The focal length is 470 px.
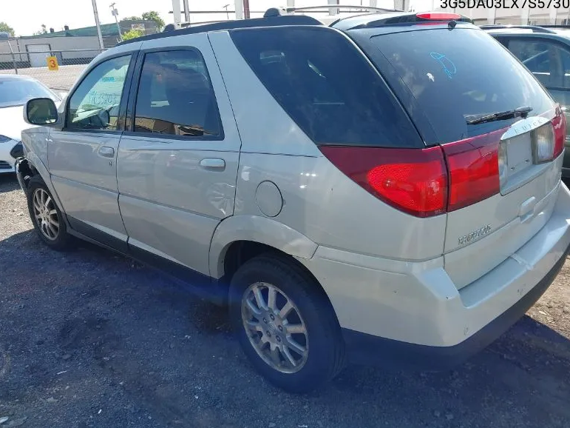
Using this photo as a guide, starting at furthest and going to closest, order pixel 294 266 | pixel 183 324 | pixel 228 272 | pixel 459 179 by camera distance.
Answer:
pixel 183 324
pixel 228 272
pixel 294 266
pixel 459 179

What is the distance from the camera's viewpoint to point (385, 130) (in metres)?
1.89

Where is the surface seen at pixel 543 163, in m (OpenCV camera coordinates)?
(1.34, -0.26, 2.43)

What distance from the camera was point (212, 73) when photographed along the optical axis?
259 cm

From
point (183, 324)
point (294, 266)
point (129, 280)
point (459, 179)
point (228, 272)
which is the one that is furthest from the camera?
point (129, 280)

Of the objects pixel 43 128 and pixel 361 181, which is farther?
pixel 43 128

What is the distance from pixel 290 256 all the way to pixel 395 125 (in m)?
0.83

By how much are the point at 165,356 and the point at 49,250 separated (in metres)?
2.47

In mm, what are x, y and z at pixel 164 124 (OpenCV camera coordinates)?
(-742, -553, 2915)

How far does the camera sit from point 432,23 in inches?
97.8

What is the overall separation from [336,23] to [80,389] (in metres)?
2.43

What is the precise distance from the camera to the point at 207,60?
2623 millimetres

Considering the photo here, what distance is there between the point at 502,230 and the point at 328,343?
3.17ft

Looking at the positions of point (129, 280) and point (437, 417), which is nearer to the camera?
point (437, 417)

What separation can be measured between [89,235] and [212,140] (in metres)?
1.95

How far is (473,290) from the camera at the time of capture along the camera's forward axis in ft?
6.66

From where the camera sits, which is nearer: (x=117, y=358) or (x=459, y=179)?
(x=459, y=179)

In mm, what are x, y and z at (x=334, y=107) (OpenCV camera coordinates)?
(216, -463, 2055)

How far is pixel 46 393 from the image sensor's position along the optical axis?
2709mm

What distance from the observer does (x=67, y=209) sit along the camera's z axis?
411 cm

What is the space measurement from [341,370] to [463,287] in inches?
35.9

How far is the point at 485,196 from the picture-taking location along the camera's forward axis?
1.99 meters

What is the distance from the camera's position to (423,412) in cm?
240
